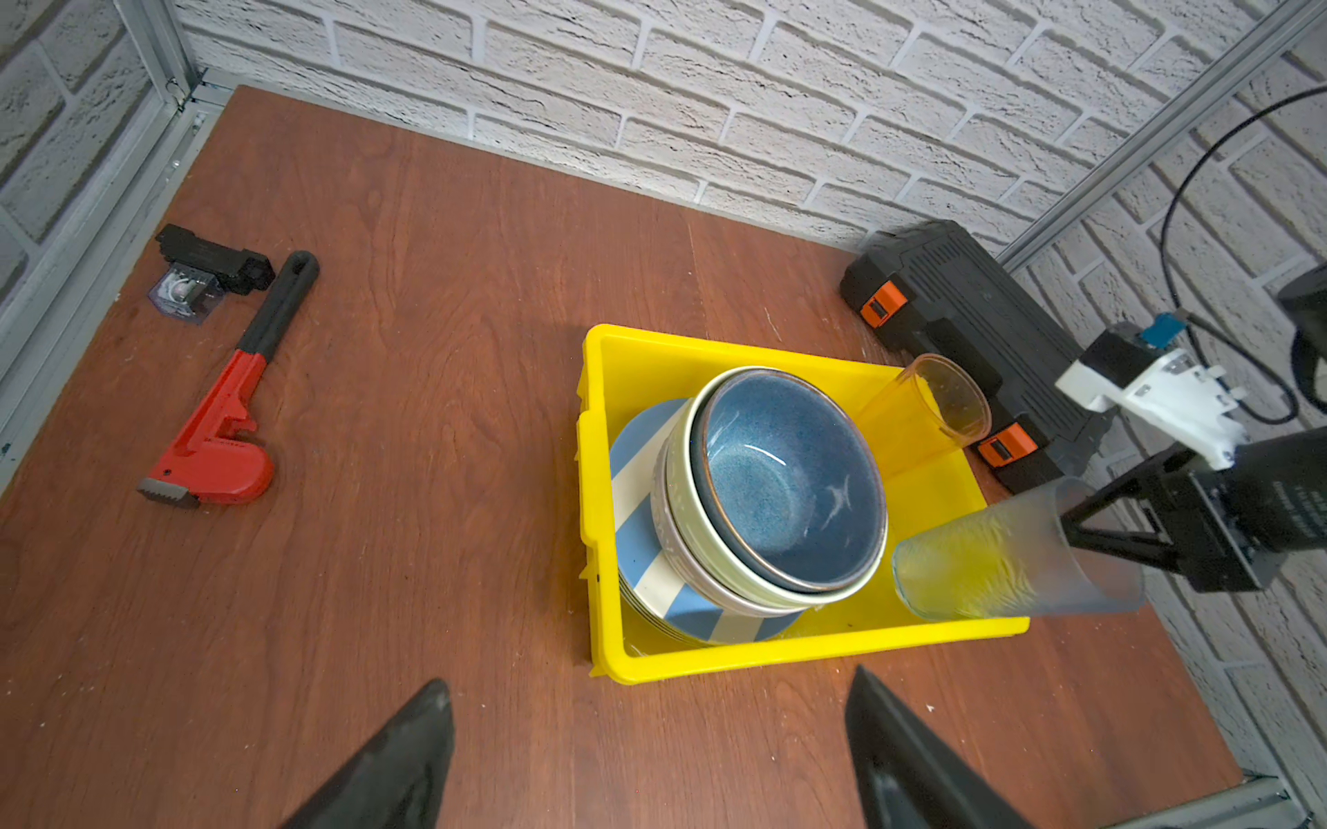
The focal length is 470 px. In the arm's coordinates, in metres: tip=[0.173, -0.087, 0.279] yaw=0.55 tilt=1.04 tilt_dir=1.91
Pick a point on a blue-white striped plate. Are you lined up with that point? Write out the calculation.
Blue-white striped plate: at (652, 579)
Where the gripper would land if lowered vertically: (513, 719)
Offset right in the image ≈ 0.081 m
Offset up in the image ≈ 0.081 m
Image right, in the arm's axes = (cos(yaw), sin(yaw)) = (cos(0.55), sin(0.55)) = (0.853, 0.523)
Image up, in the arm's axes = (-sin(yaw), cos(yaw)) = (-0.523, 0.853)
Move = offset right * image right + offset up * image up = 0.081 * (0.853, 0.523) + 0.081 * (-0.523, 0.853) = (0.027, 0.111) m
Goal = tip + move = (0.173, -0.087) + (0.027, 0.111) = (0.200, 0.024) m
Distance to move = sqrt(0.027^2 + 0.111^2) = 0.114 m
Lined up (within 0.02 m)? 0.114 >= 0.02, so no
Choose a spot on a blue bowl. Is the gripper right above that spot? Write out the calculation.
Blue bowl: at (790, 488)
Where the gripper would land if lowered vertically: (513, 719)
Offset right in the image ≈ 0.178 m
Offset up in the image ≈ 0.141 m
Image right, in the arm's axes = (cos(yaw), sin(yaw)) = (cos(0.55), sin(0.55)) = (0.853, 0.523)
Image up, in the arm's axes = (-sin(yaw), cos(yaw)) = (-0.523, 0.853)
Move = offset right * image right + offset up * image up = 0.178 * (0.853, 0.523) + 0.141 * (-0.523, 0.853) = (0.078, 0.213) m
Goal = tip + move = (0.173, -0.087) + (0.078, 0.213) = (0.251, 0.126) m
Distance to move = sqrt(0.078^2 + 0.213^2) = 0.227 m
Lined up (within 0.02 m)? 0.227 >= 0.02, so no
